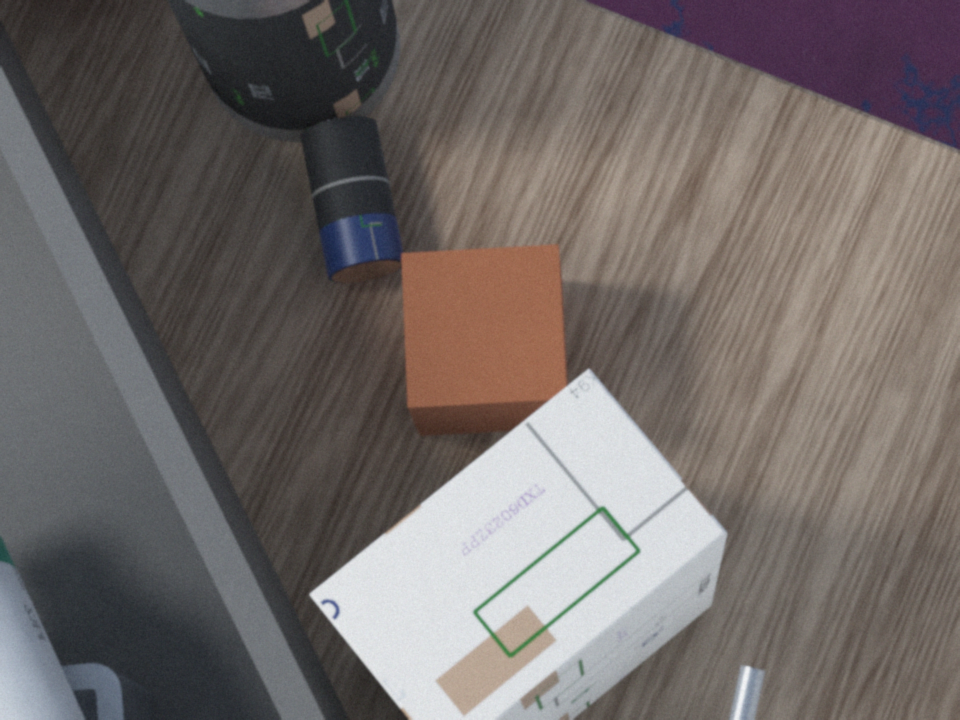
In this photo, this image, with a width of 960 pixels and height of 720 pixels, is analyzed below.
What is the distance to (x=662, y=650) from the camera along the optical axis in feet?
3.010

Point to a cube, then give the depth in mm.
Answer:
(482, 337), 891 mm

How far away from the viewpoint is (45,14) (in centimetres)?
97.3

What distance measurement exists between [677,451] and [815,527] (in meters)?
0.051

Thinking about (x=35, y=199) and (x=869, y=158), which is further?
(x=869, y=158)

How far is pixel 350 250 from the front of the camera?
0.924 metres

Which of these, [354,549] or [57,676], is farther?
[354,549]

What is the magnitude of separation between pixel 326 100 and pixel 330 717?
210 millimetres

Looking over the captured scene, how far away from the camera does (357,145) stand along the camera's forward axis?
36.69 inches

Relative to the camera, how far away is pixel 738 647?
916 millimetres

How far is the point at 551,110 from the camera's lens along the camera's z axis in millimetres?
957

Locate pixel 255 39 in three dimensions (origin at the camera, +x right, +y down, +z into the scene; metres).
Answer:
(-0.067, -0.096, 0.851)

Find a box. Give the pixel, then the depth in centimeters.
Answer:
(532, 571), 76.1 centimeters

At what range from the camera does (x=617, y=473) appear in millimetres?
765

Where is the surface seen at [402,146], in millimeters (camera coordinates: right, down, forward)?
(-26, -72, 957)

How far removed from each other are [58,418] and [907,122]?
921 millimetres

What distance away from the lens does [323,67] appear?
89.0cm

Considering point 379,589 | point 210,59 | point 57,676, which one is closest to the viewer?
point 379,589

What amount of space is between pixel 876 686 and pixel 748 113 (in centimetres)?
19.6
